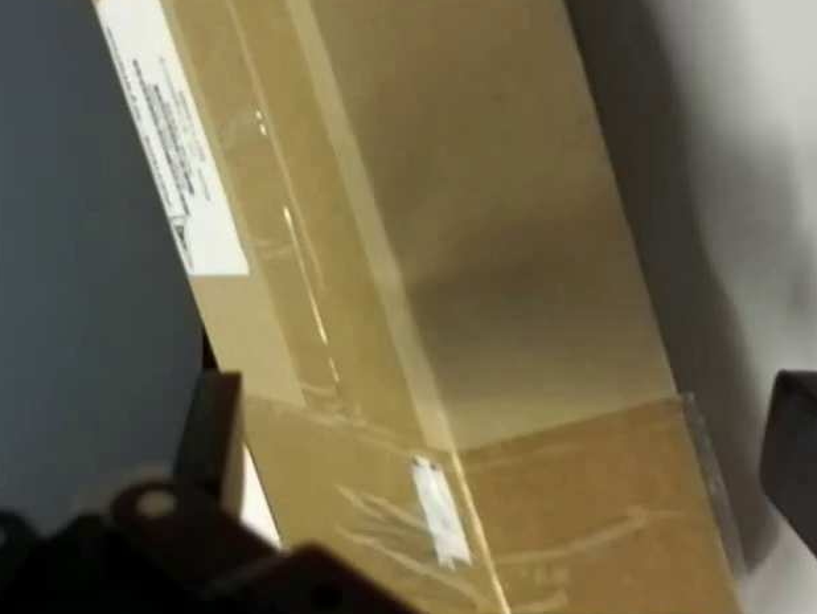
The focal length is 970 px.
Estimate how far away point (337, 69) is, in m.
0.156
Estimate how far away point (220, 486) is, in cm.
12.7
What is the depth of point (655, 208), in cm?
19.6
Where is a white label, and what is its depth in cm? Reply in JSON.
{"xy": [436, 500], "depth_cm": 17.6}
